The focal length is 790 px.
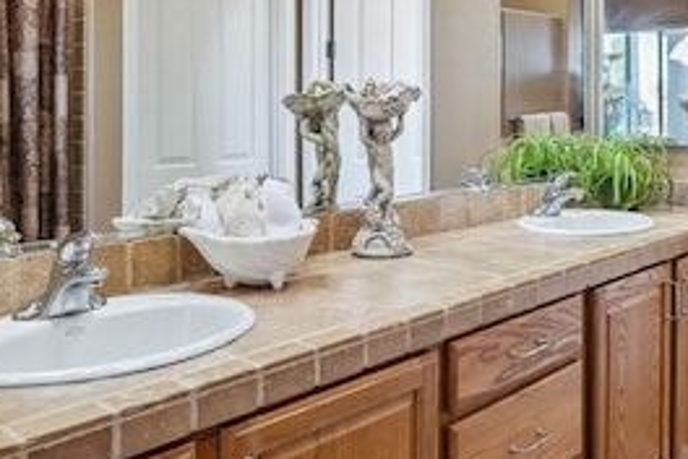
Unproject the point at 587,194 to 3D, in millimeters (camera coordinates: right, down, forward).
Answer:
(838, -118, 2622)

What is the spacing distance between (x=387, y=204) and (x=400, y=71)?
45cm

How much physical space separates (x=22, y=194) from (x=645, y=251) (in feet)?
4.70

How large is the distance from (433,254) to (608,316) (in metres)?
0.46

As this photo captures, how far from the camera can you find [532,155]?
8.71 ft

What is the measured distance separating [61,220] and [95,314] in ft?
0.75

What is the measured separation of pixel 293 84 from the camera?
1.91 meters

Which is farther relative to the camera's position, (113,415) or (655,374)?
(655,374)

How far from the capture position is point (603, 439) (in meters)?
1.96

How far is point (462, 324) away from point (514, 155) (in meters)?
1.23

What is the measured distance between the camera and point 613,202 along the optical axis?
2600 mm

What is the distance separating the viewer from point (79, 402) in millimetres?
1078

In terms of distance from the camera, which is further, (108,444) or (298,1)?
(298,1)

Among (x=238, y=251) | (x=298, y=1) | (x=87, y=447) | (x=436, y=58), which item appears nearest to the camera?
(x=87, y=447)

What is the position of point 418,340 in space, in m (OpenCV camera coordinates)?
(0.14, 0.19, 1.43)

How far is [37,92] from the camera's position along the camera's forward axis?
1.53 metres

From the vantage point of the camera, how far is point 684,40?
2.47 metres

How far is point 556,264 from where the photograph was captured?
179 centimetres

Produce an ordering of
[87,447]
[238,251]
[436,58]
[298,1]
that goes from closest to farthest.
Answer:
[87,447], [238,251], [298,1], [436,58]

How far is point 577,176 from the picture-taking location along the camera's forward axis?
102 inches

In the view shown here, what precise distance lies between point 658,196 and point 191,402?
1971mm

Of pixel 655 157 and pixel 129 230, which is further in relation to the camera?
pixel 655 157

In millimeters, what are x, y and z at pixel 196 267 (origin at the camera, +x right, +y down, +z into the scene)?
(-290, 67, 1733)
